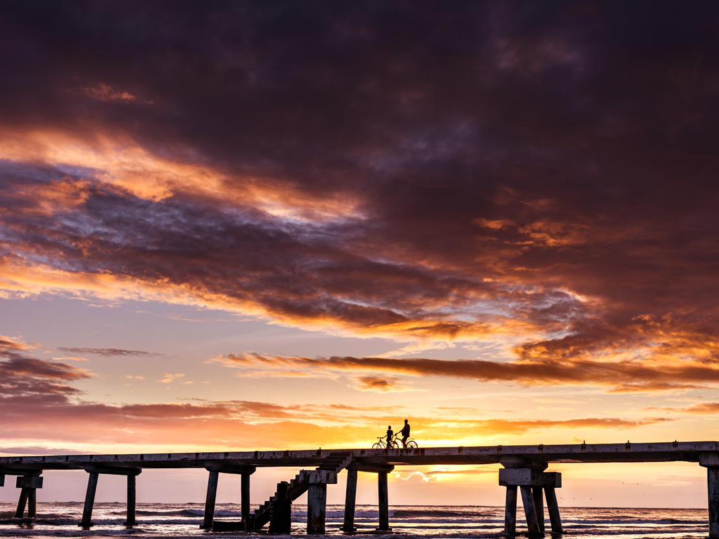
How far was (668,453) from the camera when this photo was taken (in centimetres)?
3508

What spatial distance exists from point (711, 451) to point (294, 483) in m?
22.0

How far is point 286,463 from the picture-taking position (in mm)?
46184

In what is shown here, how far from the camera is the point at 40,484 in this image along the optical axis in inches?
2304

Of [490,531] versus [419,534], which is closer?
[419,534]

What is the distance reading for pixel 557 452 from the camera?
3613cm

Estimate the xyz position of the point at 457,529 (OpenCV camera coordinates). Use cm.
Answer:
(962, 2569, 6990)

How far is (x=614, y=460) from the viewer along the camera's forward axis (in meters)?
39.2

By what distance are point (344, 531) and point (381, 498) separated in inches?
179

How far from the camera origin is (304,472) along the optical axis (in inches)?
1556

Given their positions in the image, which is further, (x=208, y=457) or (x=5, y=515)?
(x=5, y=515)

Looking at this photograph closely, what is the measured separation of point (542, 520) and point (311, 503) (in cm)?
1541

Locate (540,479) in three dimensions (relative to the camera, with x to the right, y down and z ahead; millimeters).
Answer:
(9869, 11451, 38750)

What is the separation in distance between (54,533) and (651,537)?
3903 centimetres

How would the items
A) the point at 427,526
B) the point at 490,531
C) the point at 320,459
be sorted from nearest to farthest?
the point at 320,459, the point at 490,531, the point at 427,526

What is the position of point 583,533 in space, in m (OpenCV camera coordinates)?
(16.11, 19.02, 51.17)

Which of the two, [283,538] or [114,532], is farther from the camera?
[114,532]

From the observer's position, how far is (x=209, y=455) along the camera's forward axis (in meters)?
45.4

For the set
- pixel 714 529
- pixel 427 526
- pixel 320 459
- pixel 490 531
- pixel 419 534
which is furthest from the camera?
pixel 427 526

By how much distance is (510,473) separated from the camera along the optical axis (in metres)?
37.9

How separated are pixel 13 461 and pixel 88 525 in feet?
25.6

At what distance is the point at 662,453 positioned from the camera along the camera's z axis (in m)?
35.5

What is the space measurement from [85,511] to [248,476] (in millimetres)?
12224
